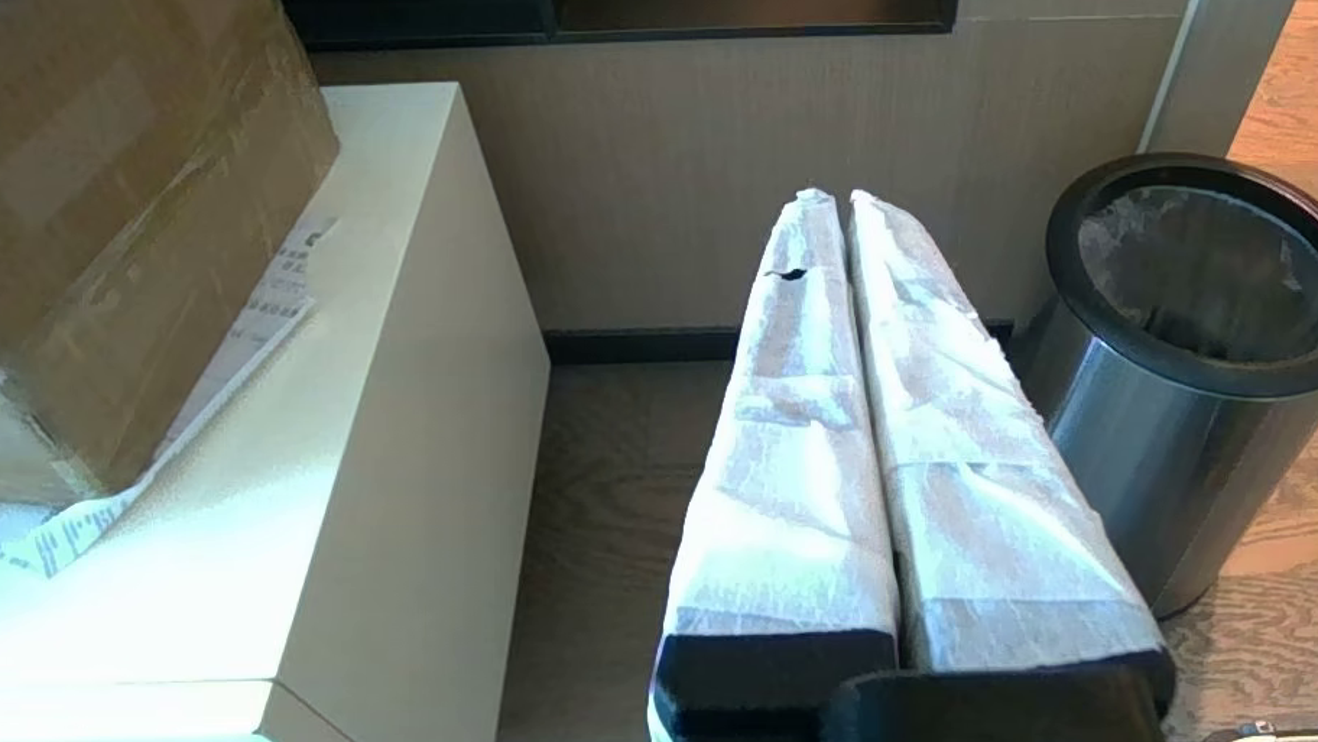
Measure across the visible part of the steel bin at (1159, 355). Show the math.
True size ≈ 19.3 cm
Edges: (1050, 280), (1300, 452)
Apparent size = √((1300 - 1050)² + (452 - 280)²) = 303 px
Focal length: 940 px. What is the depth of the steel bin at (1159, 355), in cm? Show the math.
Depth = focal length · true size / apparent size = 940 · 19.3 / 303 = 59.9 cm
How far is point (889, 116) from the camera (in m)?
0.725
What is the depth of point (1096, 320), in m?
0.572
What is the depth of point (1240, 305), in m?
0.702
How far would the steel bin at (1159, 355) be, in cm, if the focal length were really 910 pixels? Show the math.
Depth = focal length · true size / apparent size = 910 · 19.3 / 303 = 58.0 cm
